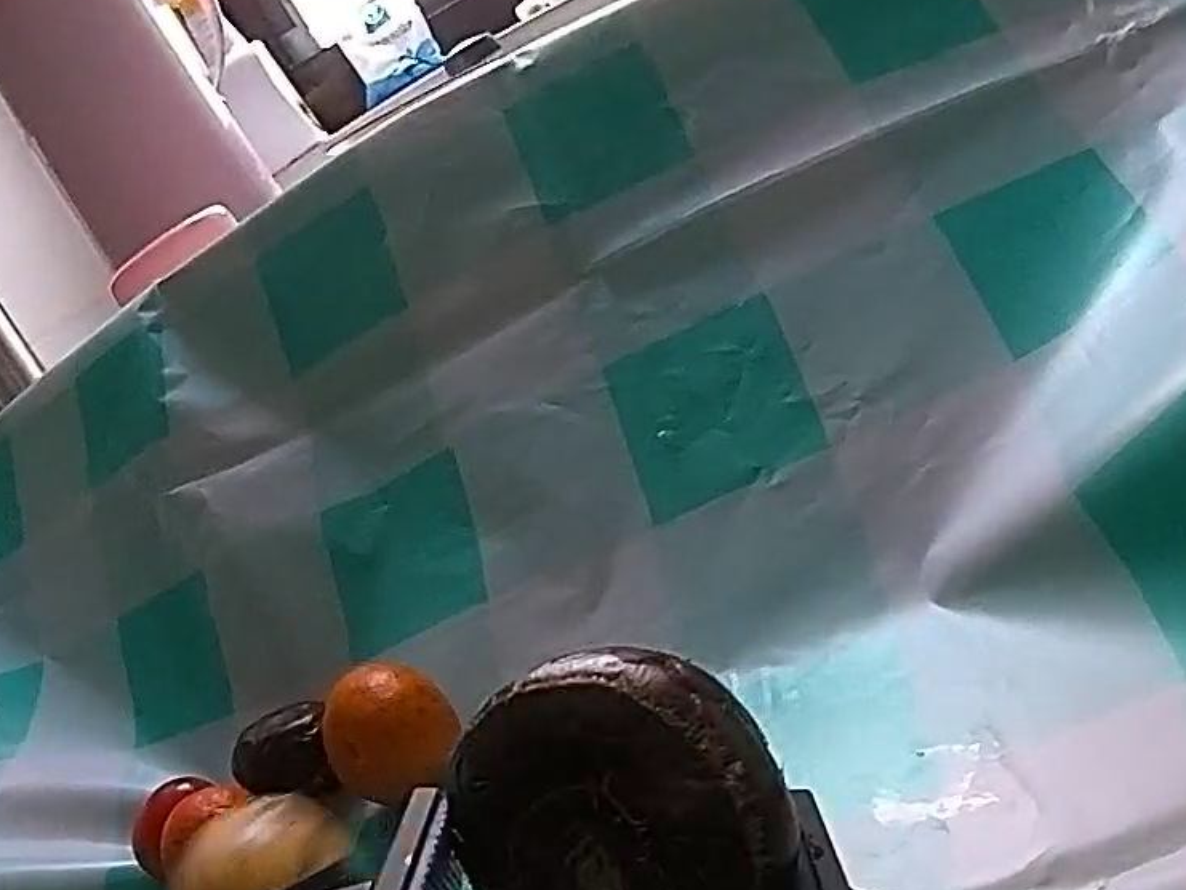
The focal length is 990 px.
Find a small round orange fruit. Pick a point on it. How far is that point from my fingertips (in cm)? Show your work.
Where the fingertips would meet: pixel (616, 851), depth ≈ 12.9 cm
Small round orange fruit: pixel (386, 717), depth ≈ 27.0 cm
Ahead = object depth − fingertip depth = 27.0 − 12.9 = 14.1 cm
Right of the fingertips ≈ -6.4 cm
Down from the fingertips ≈ 0.2 cm
Straight-line distance = √(ahead² + right² + down²) = √(14.1² + (-6.4)² + 0.2²) = 15.5 cm
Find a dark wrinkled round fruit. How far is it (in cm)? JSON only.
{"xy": [626, 833], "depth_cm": 10.4}
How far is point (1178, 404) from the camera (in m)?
0.186
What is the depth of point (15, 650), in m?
0.393
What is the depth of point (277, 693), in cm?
33.5
